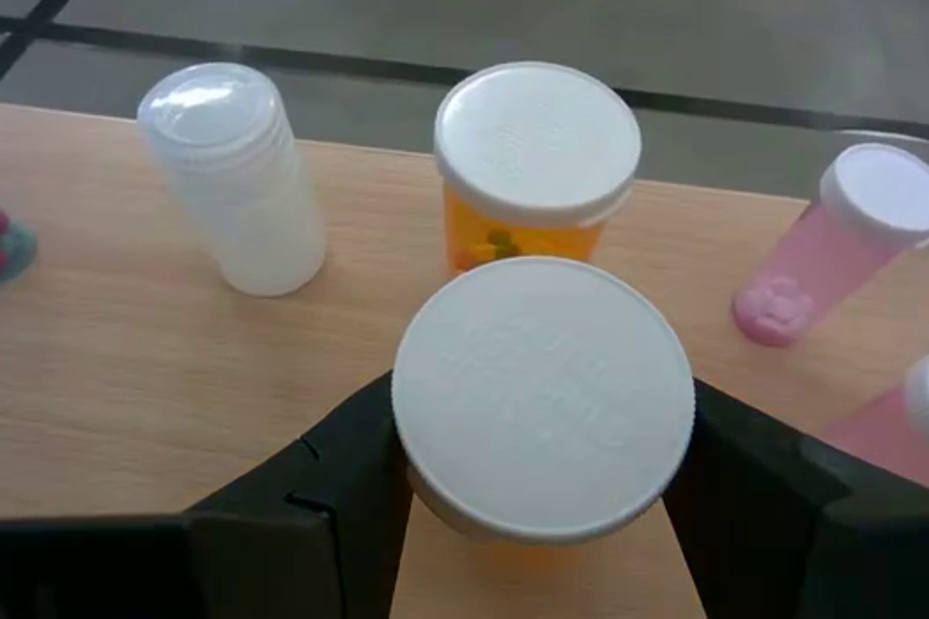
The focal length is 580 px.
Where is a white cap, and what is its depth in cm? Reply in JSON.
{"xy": [542, 381], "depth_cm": 8.7}
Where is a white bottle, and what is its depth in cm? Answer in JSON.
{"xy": [213, 121], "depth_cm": 12.8}
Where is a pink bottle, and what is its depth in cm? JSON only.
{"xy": [876, 214], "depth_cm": 12.4}
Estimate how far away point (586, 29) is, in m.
1.692
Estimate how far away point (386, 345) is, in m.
0.167
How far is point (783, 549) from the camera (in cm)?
6.5
